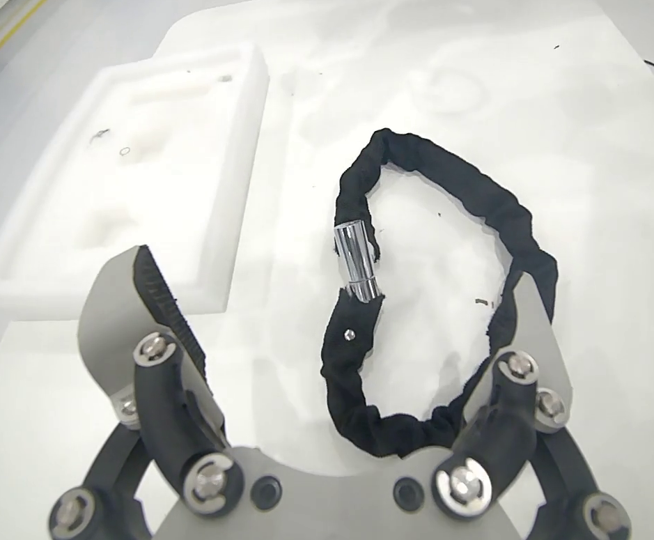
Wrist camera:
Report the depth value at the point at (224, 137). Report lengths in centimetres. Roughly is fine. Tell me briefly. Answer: The range from the camera to the point at (224, 137) is 29 centimetres.
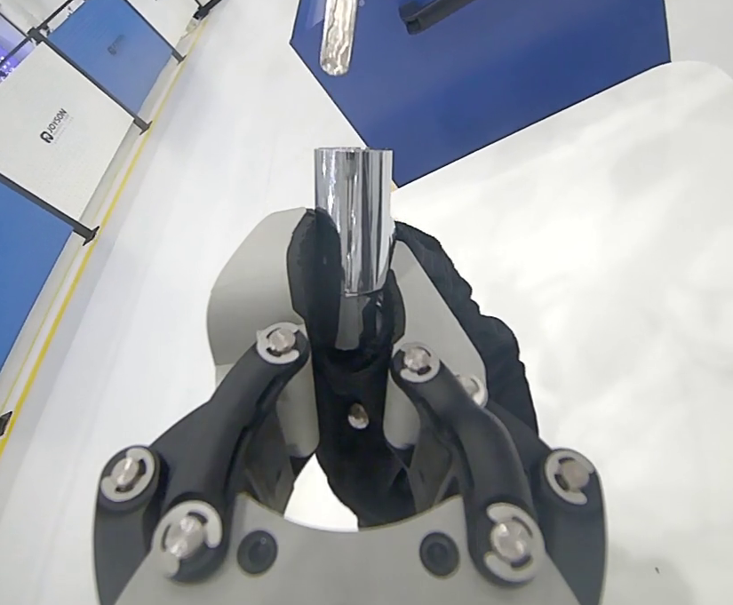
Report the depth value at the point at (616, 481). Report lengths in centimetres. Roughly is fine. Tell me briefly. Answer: The range from the camera to the point at (616, 481) is 30 centimetres.
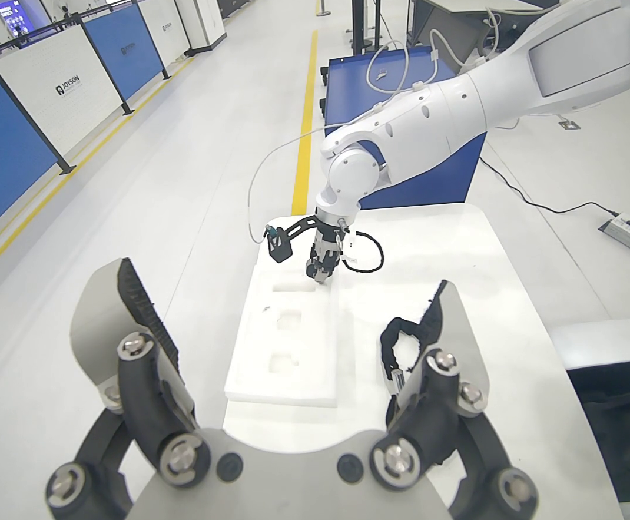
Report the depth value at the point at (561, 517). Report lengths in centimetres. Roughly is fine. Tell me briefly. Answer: The range from the camera to the point at (561, 517) is 35 centimetres.
